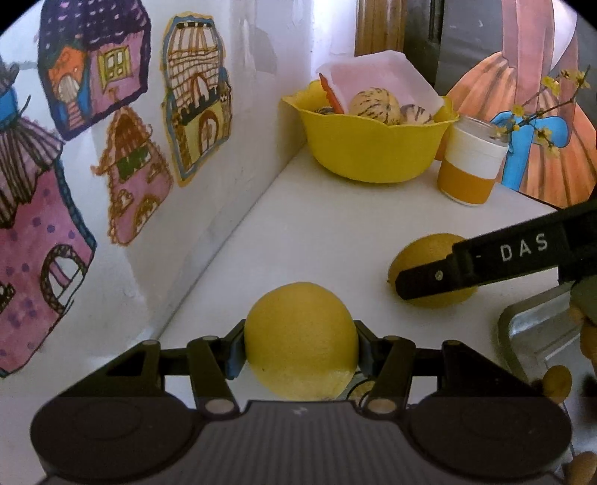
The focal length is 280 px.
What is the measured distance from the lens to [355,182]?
1.060ft

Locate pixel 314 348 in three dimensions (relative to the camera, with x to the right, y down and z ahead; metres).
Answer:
(0.006, 0.036, 0.108)

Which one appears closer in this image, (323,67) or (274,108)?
(323,67)

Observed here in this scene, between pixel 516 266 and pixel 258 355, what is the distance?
110 millimetres

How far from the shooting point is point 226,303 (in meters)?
0.186

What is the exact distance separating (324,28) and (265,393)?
0.471 metres

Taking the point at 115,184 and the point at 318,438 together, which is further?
the point at 115,184

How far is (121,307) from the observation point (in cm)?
10.9

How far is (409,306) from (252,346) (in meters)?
0.125

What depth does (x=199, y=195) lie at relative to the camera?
169 millimetres

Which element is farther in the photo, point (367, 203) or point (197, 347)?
point (367, 203)

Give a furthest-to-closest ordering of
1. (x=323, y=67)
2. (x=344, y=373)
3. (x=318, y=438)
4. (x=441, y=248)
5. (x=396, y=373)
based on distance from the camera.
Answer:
(x=323, y=67) > (x=441, y=248) > (x=344, y=373) > (x=396, y=373) > (x=318, y=438)

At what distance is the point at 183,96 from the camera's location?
123 mm

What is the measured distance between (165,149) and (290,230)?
146 mm

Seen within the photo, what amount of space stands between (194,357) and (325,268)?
0.146 metres

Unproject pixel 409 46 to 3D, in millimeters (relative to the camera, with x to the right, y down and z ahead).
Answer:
(242, -472, 444)

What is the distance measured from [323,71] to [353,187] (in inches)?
5.46

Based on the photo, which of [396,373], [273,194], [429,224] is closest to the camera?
[396,373]

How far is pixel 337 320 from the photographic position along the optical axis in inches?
4.61

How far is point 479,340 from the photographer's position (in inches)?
6.50

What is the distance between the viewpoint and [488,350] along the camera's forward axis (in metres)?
0.159

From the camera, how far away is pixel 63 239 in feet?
0.244

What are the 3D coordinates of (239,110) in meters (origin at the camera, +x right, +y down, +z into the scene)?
(-0.049, -0.118, 0.194)
